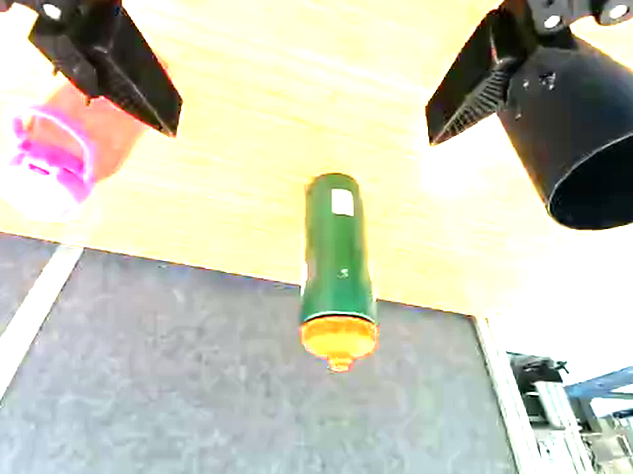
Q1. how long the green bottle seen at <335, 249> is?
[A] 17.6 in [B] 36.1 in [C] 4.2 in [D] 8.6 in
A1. [D]

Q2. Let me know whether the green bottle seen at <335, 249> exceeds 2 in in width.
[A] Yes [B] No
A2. [A]

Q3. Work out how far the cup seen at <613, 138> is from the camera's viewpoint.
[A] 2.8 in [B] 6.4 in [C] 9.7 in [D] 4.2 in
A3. [B]

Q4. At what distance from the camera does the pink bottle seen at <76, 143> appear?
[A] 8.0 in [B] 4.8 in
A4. [A]

